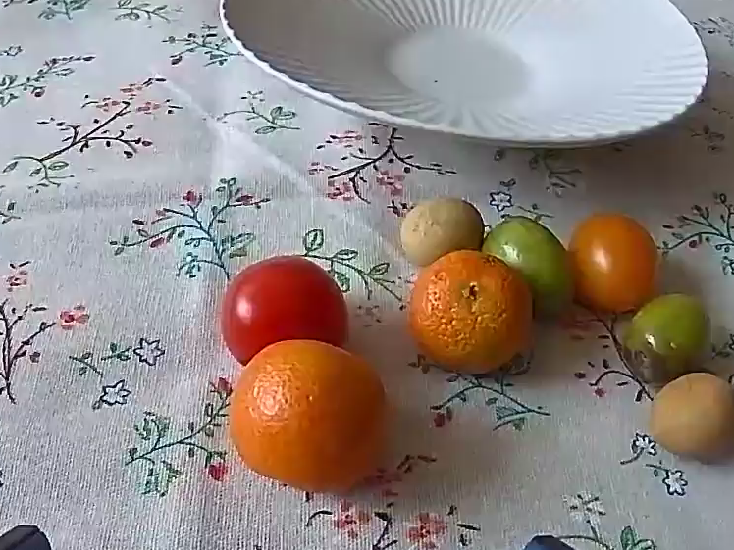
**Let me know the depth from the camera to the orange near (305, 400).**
17.2 cm

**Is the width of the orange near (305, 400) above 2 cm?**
yes

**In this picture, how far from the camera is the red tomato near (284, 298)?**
20.2 cm

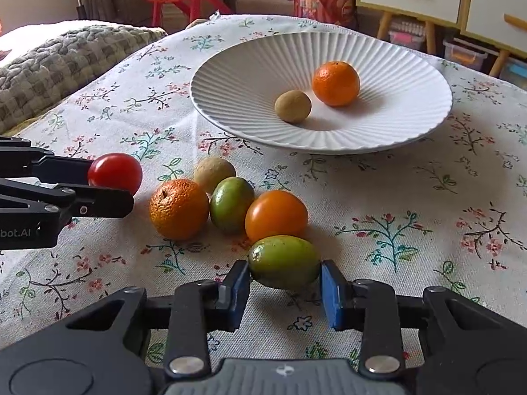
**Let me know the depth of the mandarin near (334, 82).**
25.9 cm

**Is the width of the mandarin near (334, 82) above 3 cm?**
yes

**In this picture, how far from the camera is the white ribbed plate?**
25.4 cm

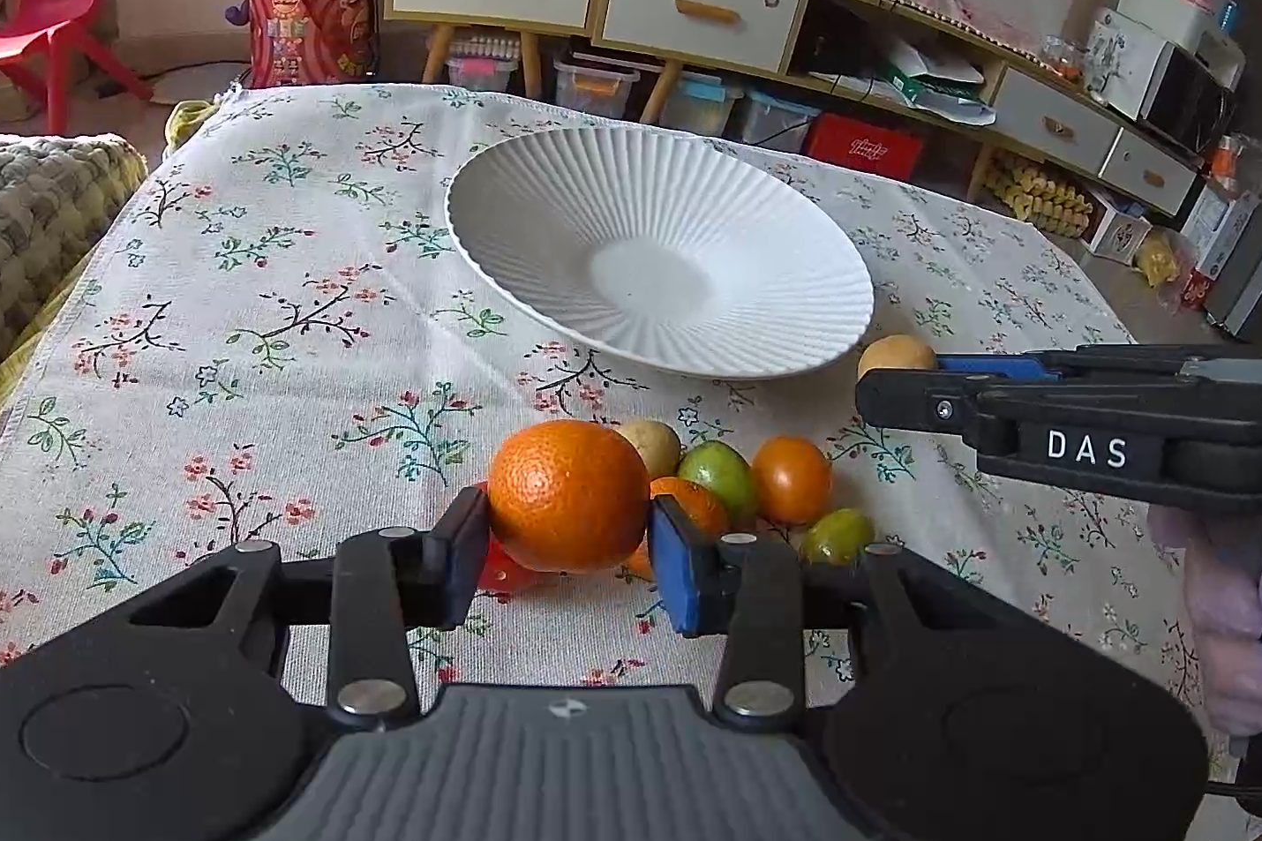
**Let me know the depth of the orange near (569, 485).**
13.8 cm

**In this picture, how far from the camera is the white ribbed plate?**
35.3 cm

